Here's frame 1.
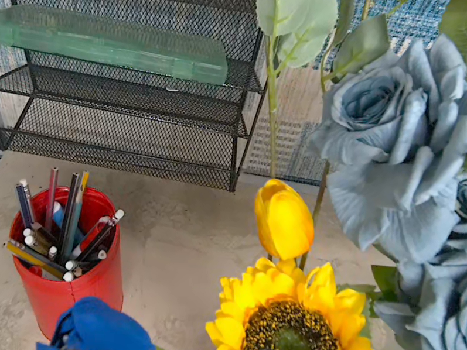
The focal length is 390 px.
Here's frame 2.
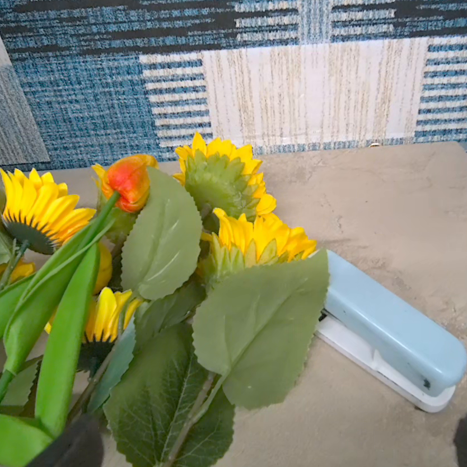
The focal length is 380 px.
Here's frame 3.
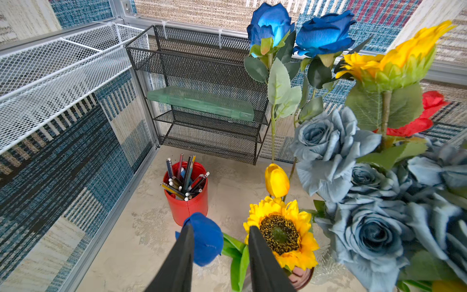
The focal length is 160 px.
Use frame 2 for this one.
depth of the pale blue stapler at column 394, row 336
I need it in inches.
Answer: I'd estimate 8.3 inches.
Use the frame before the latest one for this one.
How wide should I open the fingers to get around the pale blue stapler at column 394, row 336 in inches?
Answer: About 1.9 inches, judging by the image.
